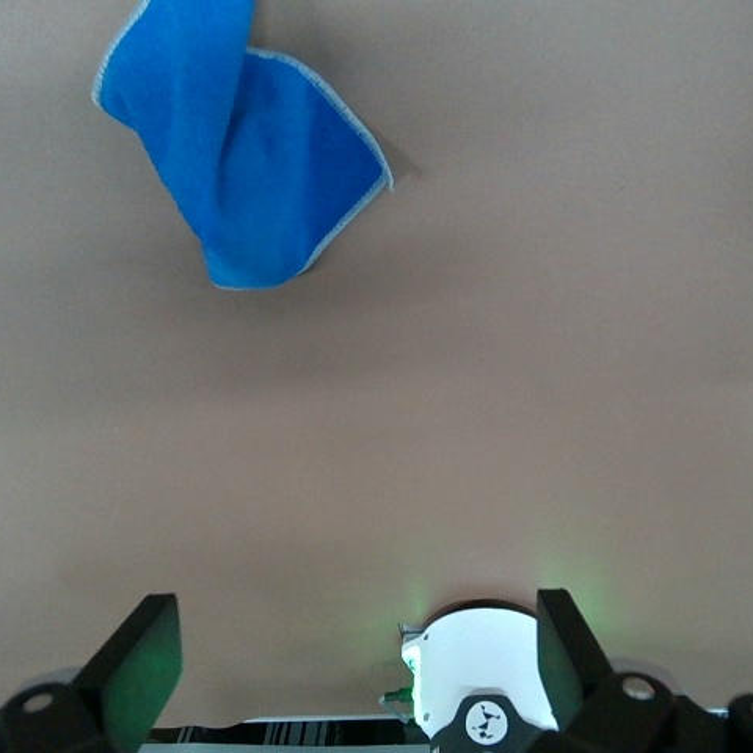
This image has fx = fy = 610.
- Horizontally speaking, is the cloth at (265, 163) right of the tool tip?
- no
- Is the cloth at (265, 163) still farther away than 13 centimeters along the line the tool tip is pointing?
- yes
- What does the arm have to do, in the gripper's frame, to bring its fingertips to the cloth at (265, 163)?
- 6.3 centimeters to the left, 16.0 centimeters up, 20.0 centimeters forward
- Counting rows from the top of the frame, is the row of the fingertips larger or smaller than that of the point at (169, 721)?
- smaller
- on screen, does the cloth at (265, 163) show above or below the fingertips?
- above
